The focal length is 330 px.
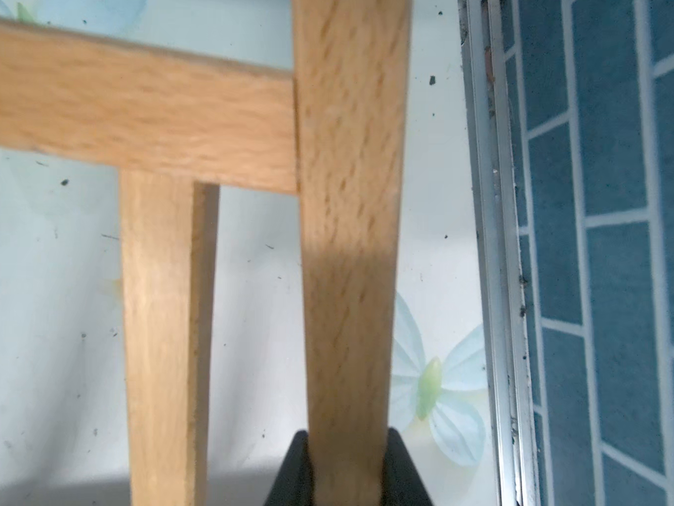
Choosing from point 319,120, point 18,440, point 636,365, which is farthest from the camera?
point 636,365

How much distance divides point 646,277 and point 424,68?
0.513 feet

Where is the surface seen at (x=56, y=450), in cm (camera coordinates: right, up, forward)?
(-12.3, -8.1, 14.6)

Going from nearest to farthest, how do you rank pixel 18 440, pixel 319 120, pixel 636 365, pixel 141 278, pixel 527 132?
pixel 319 120 < pixel 141 278 < pixel 18 440 < pixel 636 365 < pixel 527 132

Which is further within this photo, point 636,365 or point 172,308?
point 636,365

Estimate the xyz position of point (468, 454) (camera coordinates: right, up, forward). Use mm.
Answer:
(76, -107, 190)

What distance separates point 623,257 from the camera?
183 mm

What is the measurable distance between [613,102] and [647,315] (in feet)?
0.356

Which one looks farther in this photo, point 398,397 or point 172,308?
point 398,397

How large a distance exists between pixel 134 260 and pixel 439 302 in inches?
6.08

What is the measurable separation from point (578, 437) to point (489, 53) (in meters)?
0.259

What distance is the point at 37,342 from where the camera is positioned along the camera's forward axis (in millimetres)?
146

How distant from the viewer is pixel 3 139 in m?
0.063

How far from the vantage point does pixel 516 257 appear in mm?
259

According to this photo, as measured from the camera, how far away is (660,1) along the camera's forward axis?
15.9 cm

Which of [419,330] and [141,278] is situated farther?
[419,330]

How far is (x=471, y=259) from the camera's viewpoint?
0.634ft

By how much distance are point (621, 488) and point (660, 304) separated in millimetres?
107

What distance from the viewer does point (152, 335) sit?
8.4 cm

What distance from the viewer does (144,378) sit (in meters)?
0.087

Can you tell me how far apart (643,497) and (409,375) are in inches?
5.55

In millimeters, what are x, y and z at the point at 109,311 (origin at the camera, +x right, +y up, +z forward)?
(-104, -25, 153)

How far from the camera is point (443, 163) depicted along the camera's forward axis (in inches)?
7.51
